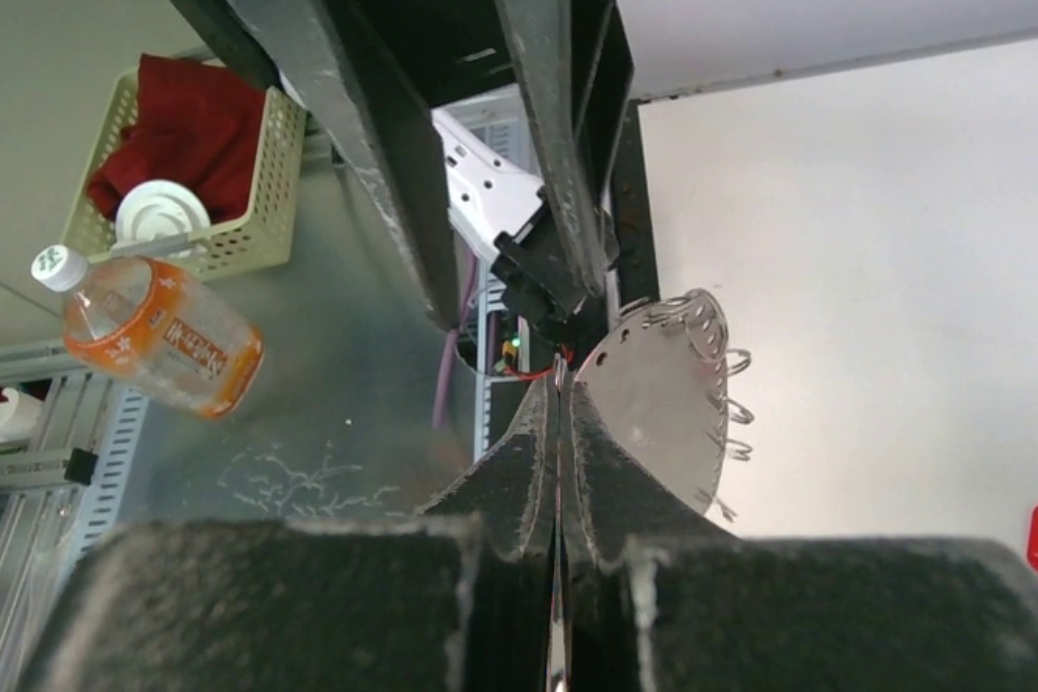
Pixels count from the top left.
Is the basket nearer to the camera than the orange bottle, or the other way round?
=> the orange bottle
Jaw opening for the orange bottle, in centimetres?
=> 9.4 centimeters
